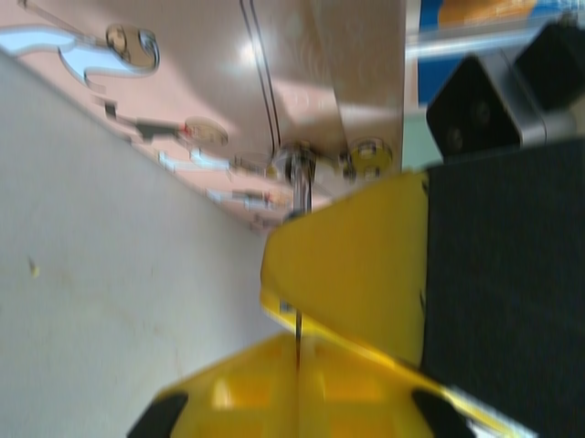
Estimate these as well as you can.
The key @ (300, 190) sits 0.106 m from the camera.
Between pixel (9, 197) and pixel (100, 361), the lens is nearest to pixel (9, 197).
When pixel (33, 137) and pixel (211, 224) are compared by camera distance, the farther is pixel (211, 224).
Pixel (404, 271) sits 0.060 m from the camera.
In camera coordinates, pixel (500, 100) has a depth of 0.118 m.
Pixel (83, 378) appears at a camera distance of 0.099 m.
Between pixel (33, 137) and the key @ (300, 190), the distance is 0.069 m.
